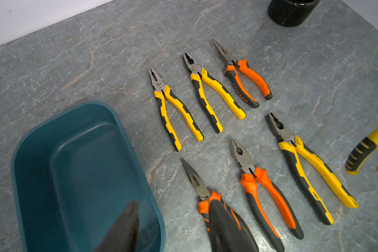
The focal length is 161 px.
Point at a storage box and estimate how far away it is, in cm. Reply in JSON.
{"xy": [33, 175], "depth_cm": 25.1}
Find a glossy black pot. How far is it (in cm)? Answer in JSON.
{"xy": [293, 7], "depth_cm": 34.5}
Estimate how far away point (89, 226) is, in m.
0.257
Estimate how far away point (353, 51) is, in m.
0.354
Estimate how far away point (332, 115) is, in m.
0.307
